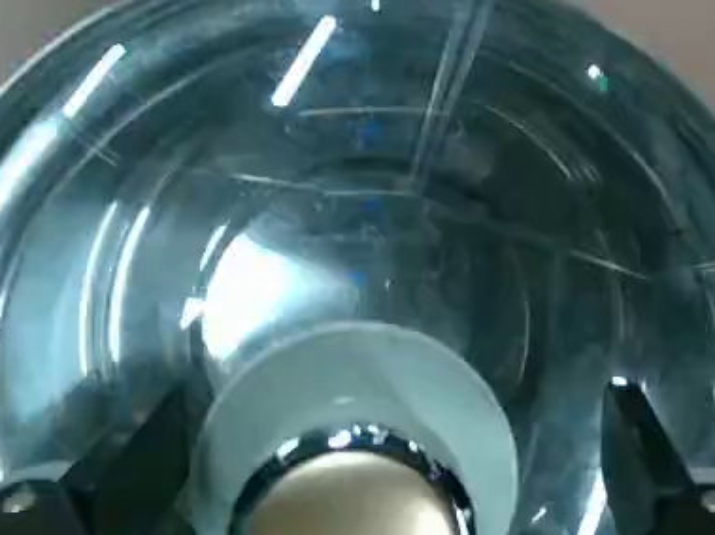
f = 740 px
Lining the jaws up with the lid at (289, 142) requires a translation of thirty-six millimetres left and forty-nine millimetres up.
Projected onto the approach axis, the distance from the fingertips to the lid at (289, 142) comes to sixty-three millimetres.
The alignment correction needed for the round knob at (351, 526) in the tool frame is six millimetres left and seven millimetres down.
